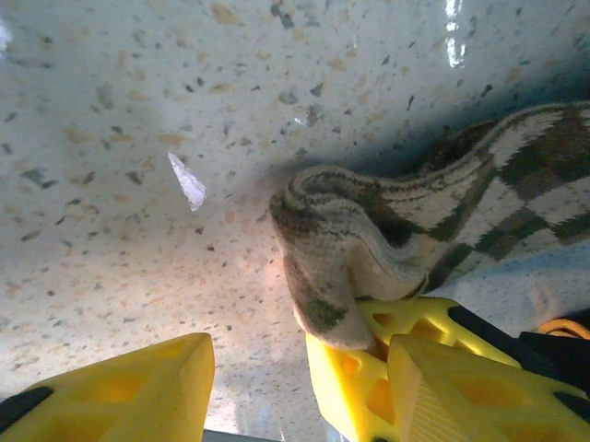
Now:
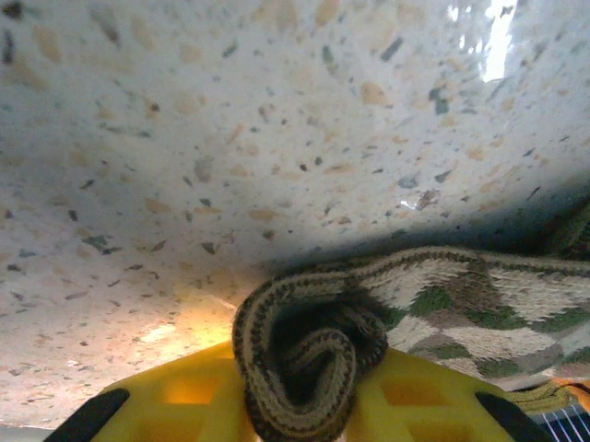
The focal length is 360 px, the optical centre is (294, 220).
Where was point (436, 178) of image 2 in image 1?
[312, 92]
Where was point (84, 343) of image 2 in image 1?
[51, 293]
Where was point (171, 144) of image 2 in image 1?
[71, 73]
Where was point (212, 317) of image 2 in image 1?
[160, 256]
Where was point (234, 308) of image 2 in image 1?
[179, 244]
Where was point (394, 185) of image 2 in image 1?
[276, 101]
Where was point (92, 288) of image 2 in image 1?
[42, 227]
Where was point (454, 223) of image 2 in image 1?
[350, 139]
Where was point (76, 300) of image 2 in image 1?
[31, 242]
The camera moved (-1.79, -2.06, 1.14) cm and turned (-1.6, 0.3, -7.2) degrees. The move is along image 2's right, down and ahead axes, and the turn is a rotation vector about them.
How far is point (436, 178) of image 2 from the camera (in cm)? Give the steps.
Same point in image 1: (312, 92)
Lens distortion: small
Corrected for the turn = (312, 92) rotated by (1.6, -0.3, 7.2) degrees = (327, 84)
Shift in x = 327 − 436 = -109 px
Pixels from centre = 327 − 294 = 33 px
Depth = (focal length × move right − pixels from centre × move ahead) ÷ shift = (360 × (-1.79) − 33 × 1.14) ÷ (-109) = (-644.4 − 37.62) ÷ (-109) = -682.02 ÷ (-109) = 6.3 cm
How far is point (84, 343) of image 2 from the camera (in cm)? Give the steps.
Same point in image 1: (51, 293)
Lens distortion: small
Corrected for the turn = (51, 293) rotated by (1.6, -0.3, 7.2) degrees = (43, 252)
Shift in y = 252 − 343 = -91 px
Pixels from centre = 252 − 220 = 32 px
Depth = (focal length × move down − pixels from centre × move ahead) ÷ shift = (360 × (-2.06) − 32 × 1.14) ÷ (-91) = (-741.6 − 36.48) ÷ (-91) = -778.08 ÷ (-91) = 8.6 cm
